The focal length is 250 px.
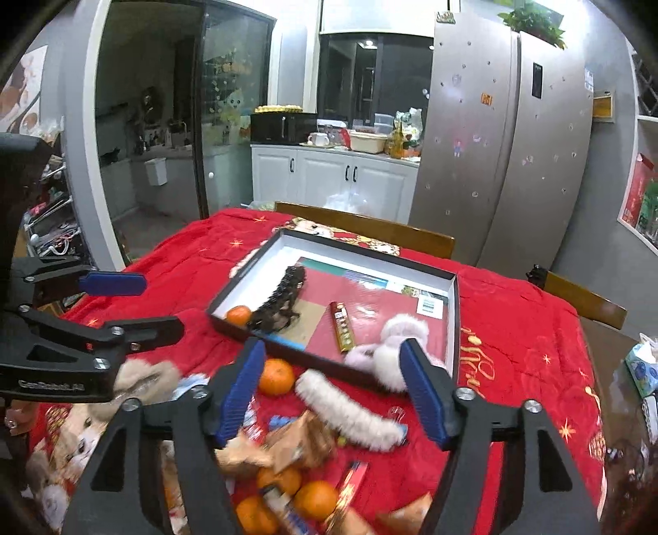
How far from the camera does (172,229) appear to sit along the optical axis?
209.6 centimetres

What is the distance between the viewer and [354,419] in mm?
198

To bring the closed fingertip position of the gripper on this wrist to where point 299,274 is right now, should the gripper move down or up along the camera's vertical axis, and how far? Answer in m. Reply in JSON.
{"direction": "up", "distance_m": 0.038}

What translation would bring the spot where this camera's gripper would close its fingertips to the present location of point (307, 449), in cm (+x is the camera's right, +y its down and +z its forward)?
(-2.0, 10.1, 3.6)

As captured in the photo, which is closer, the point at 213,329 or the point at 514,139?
the point at 213,329

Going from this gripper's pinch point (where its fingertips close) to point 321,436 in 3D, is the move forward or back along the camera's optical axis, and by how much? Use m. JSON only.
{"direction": "forward", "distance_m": 0.050}

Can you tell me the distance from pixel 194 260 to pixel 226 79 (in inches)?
69.64

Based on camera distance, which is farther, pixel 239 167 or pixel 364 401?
pixel 239 167

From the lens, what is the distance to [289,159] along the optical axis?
67.51 inches

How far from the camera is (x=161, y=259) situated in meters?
0.418

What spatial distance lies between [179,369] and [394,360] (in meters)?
0.245

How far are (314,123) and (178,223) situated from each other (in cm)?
165.2

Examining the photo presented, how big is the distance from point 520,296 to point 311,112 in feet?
6.617

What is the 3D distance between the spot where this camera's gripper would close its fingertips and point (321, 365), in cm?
13.6

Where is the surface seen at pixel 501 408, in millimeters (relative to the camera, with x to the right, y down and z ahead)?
(62, 48, 67)

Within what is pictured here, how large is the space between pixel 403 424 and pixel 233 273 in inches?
13.58

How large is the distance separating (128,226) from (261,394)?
302.4 centimetres

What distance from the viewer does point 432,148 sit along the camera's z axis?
1.019 m

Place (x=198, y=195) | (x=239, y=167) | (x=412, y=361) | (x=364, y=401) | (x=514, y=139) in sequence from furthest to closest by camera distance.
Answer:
(x=239, y=167)
(x=198, y=195)
(x=514, y=139)
(x=364, y=401)
(x=412, y=361)

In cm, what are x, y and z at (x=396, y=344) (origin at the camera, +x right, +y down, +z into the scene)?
(6.3, 6.7, 23.2)

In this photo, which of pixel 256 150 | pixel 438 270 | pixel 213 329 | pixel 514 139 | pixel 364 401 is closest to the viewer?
pixel 364 401

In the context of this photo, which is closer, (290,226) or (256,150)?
(290,226)

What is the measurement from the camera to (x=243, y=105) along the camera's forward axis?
161.5cm

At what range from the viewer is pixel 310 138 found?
66.39 inches

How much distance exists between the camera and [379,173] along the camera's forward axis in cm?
152.3

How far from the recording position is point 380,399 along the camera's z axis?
0.803 ft

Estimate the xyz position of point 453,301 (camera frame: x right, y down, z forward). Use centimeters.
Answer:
(18.1, 3.9, 34.2)
